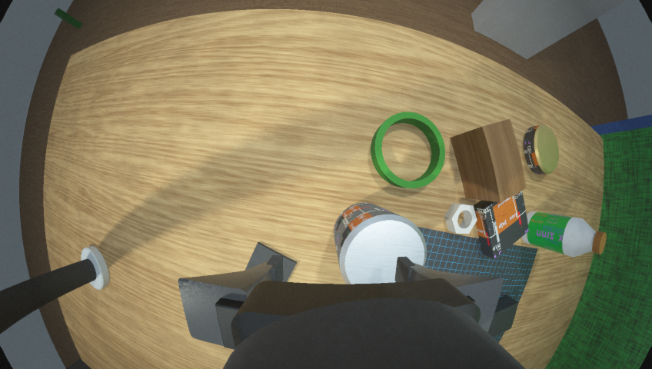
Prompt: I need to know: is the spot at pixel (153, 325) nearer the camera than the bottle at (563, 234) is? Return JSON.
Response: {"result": false}

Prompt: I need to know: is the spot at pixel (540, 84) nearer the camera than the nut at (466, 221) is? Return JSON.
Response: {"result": false}

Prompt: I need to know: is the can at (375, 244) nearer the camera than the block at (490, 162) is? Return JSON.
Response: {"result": true}

